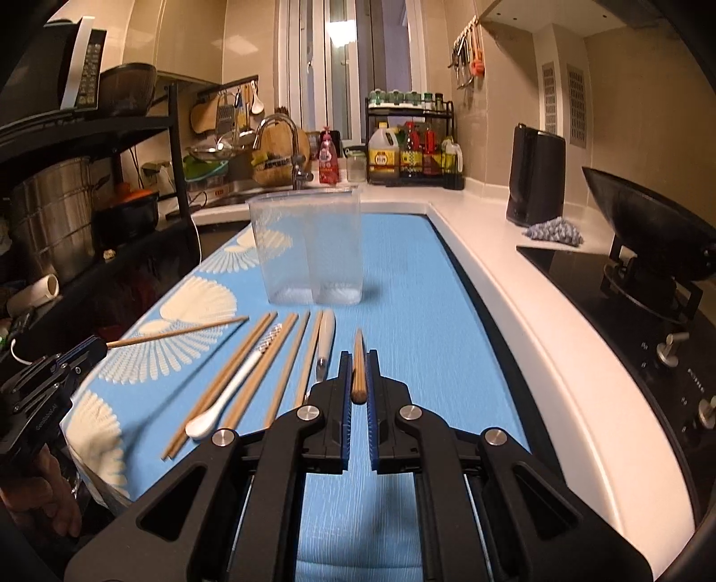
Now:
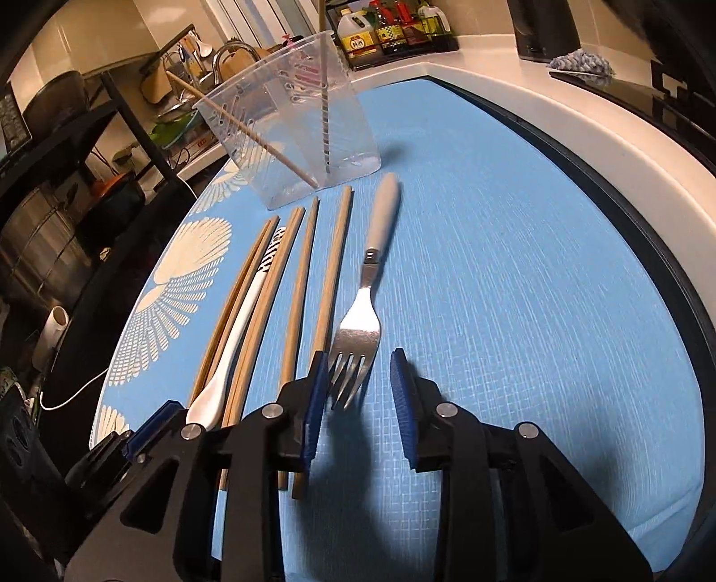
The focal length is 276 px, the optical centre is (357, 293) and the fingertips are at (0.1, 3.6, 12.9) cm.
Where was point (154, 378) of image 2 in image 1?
[149, 392]
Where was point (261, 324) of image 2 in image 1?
[252, 387]
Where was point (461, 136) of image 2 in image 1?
[424, 292]
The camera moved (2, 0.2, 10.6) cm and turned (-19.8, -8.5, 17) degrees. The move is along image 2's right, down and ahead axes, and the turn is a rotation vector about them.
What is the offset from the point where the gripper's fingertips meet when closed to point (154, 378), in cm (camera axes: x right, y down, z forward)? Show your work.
In image 1: (149, 392)
Lens distortion: too large to triangulate
Depth ≈ 19.2 cm
Right of the camera ≈ -18.7 cm
Down from the camera ≈ 7.9 cm
Offset = (right, down, depth) − fingertips = (-18.7, 7.9, 19.2) − (0.1, 3.6, 12.9) = (-18.8, 4.3, 6.3) cm
If I closed now, would that point be between the fingertips? no
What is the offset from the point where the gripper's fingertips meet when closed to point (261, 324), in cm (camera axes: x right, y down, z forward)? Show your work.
In image 1: (252, 387)
Lens distortion: small
With the camera's turn undone = (252, 387) rotated by (19.8, 8.5, -17) degrees = (317, 306)
Disparity in x = 317 − 261 = 56 px
Pixels from centre = 317 − 357 = -40 px
Depth = (focal length × move right − pixels from centre × move ahead) / disparity = (276 × 2 − (-40) × 10.6) / 56 = (552 − (-424)) / 56 = 976 / 56 = 17.4 cm
Right of the camera ≈ -6.4 cm
Down from the camera ≈ 2.1 cm
Offset = (right, down, depth) − fingertips = (-6.4, 2.1, 17.4) − (0.1, 3.6, 12.9) = (-6.5, -1.5, 4.5) cm
If I closed now, would that point be between the fingertips? no
